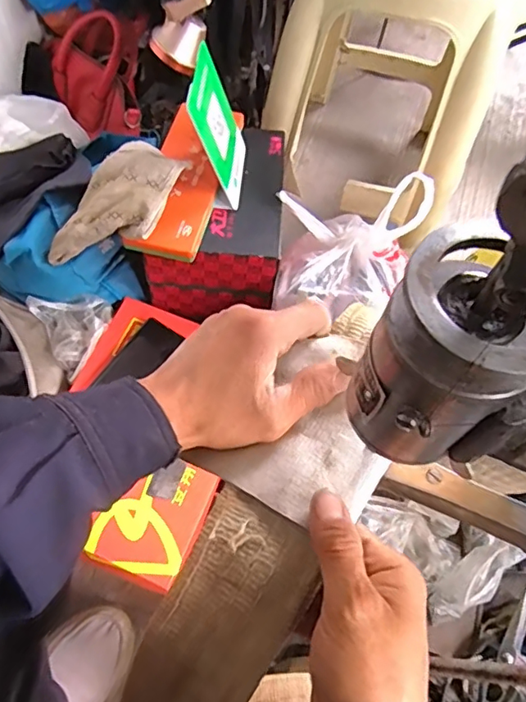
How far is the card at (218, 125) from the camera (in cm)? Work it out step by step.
Endpoints: (202, 41), (234, 210)
Real size ≈ 20.1 cm
Size in the image = √((234 − 202)² + (210 − 41)²) = 172 px
Focal length ≈ 540 px
Depth = focal length × real size ÷ size in the image = 540 × 20.1 ÷ 172 = 63.1 cm
